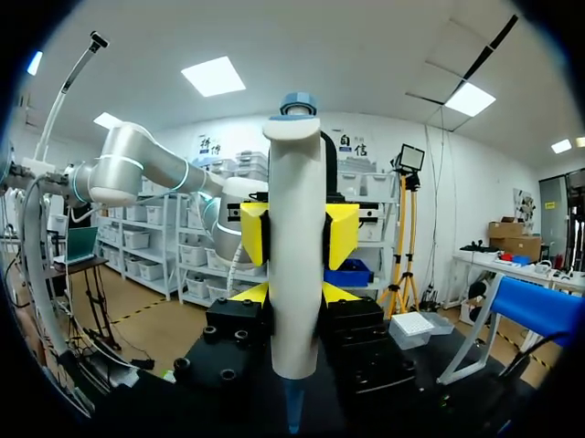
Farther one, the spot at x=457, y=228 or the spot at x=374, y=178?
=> It's the spot at x=457, y=228.
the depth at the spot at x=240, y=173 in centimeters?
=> I'd say 187 centimeters.
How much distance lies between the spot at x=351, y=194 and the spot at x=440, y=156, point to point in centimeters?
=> Straight line: 174 centimeters.
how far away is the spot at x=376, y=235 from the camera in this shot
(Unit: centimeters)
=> Somewhere near 165 centimeters.
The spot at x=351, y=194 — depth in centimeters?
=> It's about 177 centimeters away.
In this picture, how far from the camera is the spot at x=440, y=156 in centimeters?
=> Maybe 214 centimeters.
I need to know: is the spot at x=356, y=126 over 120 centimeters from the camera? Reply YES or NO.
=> YES
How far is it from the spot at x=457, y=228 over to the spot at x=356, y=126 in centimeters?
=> roughly 208 centimeters
